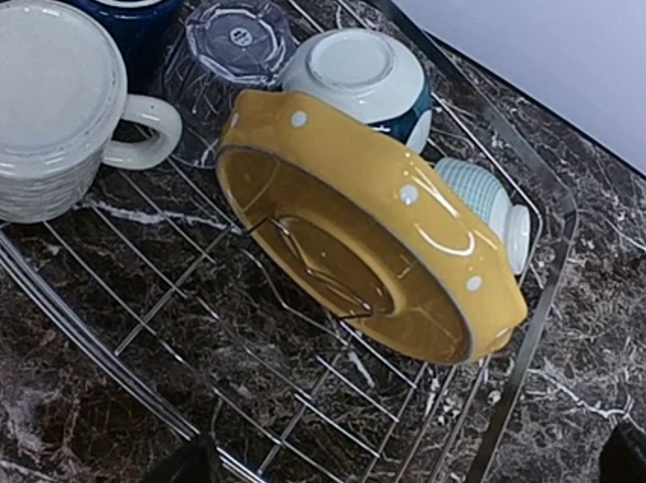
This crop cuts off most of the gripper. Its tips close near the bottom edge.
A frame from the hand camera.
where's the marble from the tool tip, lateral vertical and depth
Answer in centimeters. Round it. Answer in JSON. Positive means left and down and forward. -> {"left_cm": 21, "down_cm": 13, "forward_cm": 8}
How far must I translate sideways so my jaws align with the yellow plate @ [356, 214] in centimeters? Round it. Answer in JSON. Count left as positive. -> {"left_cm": 2}
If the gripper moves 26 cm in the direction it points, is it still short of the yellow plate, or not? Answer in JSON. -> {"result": false}
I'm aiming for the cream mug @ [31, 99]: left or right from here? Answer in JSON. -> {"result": "left"}
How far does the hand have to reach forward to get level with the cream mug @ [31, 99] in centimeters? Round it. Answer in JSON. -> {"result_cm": 13}
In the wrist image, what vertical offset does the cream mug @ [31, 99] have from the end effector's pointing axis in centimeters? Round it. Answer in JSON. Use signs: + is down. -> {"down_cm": -4}
